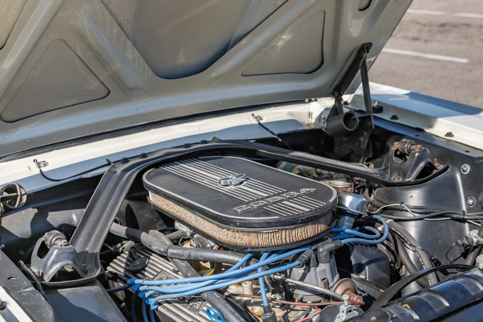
* **distance between the air filter element at (242, 202) and the black rubber hose at (236, 317):** 0.19 m
